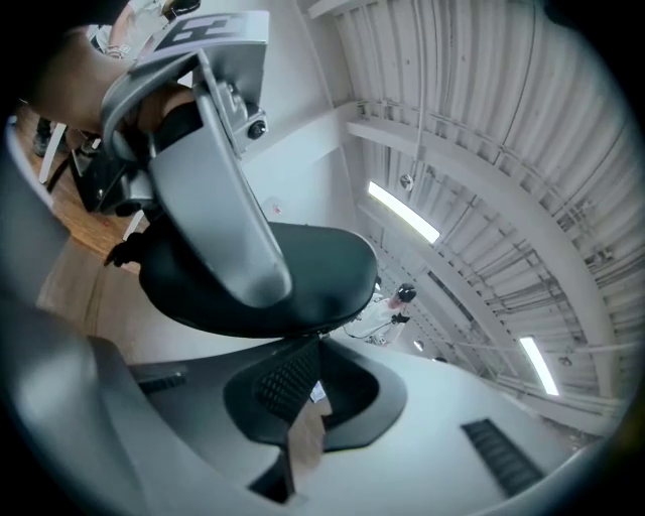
**Question:** the depth at the spot at pixel column 305, row 215? In feet, please.
**Answer:** Roughly 10.0 feet.

**Question:** Distance, the spot at pixel column 269, row 178 to the spot at pixel column 305, row 215? In feet, please.
**Answer:** That's roughly 4.1 feet.

**Question:** For this image, is the camera closer to the spot at pixel column 380, row 155 or not, when compared with the spot at pixel column 285, row 143? (Y/N)
**Answer:** N.

